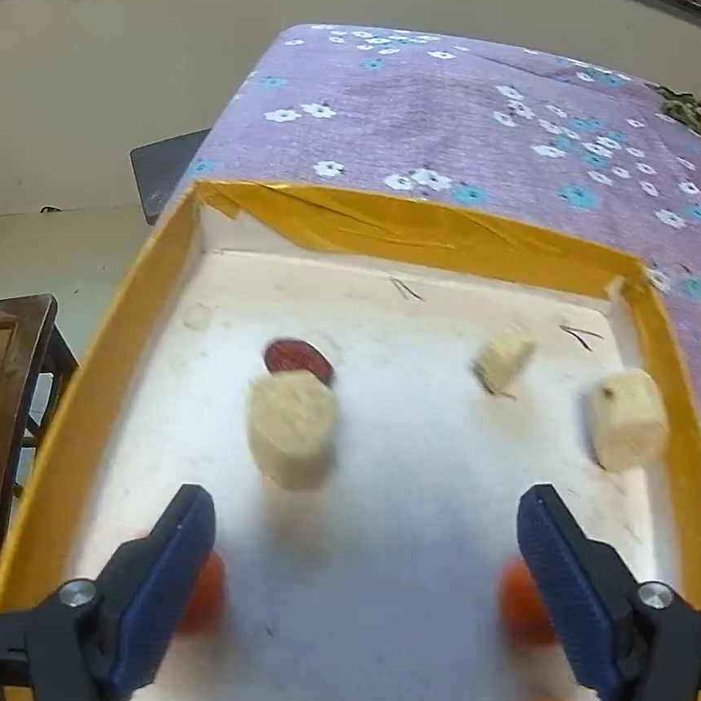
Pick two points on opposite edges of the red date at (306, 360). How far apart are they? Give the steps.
Physical size ≈ 2.8 cm
Opposite edges: (264, 351), (333, 367)
Size in pixels = √((333 - 264)² + (367 - 351)²) = 71 px
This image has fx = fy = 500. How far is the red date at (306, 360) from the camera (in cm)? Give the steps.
Distance = focal length · physical size / size in pixels = 500 · 2.8 / 71 = 19.7 cm
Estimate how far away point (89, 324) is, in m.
1.200
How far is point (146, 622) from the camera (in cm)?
7.2
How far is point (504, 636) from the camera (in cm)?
15.1
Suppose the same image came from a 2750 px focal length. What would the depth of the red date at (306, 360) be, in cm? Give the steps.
Distance = focal length · physical size / size in pixels = 2750 · 2.8 / 71 = 108.5 cm
